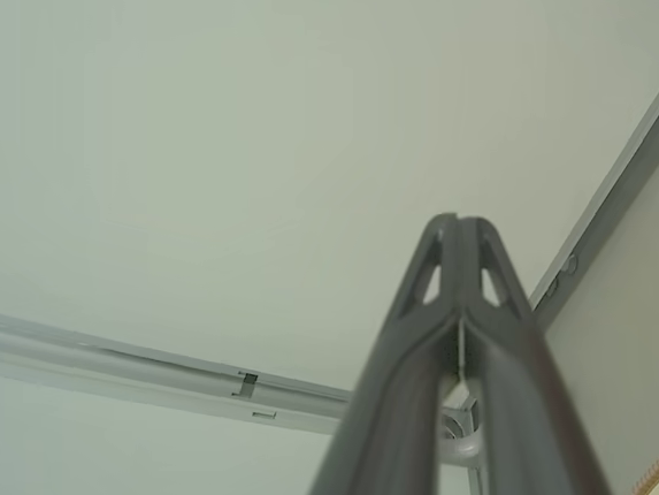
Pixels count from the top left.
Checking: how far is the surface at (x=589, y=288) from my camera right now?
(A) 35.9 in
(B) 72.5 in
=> (A) 35.9 in
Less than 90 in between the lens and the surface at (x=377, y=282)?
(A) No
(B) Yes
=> (B) Yes
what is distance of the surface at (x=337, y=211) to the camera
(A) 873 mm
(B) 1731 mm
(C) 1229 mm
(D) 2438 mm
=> (A) 873 mm
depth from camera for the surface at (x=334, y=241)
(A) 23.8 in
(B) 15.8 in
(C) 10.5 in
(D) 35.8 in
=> (D) 35.8 in
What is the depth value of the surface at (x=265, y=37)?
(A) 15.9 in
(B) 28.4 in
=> (B) 28.4 in
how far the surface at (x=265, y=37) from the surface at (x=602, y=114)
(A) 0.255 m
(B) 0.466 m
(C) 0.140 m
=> (B) 0.466 m
